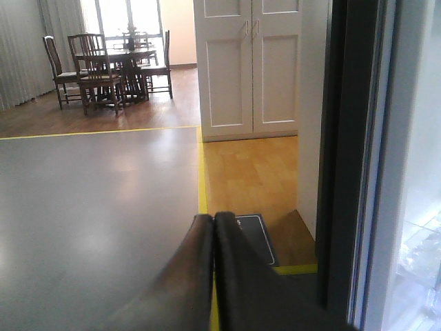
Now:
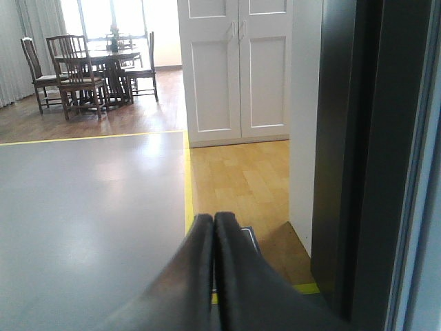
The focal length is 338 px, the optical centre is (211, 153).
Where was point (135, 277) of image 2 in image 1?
[152, 256]
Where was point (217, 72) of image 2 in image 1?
[230, 69]
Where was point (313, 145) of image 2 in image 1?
[319, 136]
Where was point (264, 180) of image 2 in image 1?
[273, 172]
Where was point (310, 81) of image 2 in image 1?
[317, 77]
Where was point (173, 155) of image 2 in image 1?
[187, 148]
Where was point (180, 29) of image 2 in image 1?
[195, 28]
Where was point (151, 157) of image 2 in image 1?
[165, 150]
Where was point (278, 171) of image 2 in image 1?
[288, 164]
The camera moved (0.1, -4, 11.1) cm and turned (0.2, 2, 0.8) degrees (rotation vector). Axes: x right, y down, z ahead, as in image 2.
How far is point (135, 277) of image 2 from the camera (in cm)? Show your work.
Match in image 1: (152, 256)
Lens distortion: small
Without the rotation = (152, 256) rotated by (-0.2, -2, -0.8) degrees = (141, 259)
Parallax in y = 259 - 277 = -18 px
Pixels from centre = 259 - 153 = 106 px
Depth = (focal length × move down - pixels from centre × move ahead) / parallax = (338 × (-4) - 106 × 11.1) / (-18) = (-1352 - 1176.6) / (-18) = -2528.6 / (-18) = 140.5 cm
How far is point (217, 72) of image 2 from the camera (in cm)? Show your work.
Match in image 1: (230, 69)
Lens distortion: small
Without the rotation = (230, 69) rotated by (-0.2, -2, -0.8) degrees = (217, 70)
Parallax in y = 70 - 72 = -2 px, too small to triangulate
Depth ≈ 251.0 cm
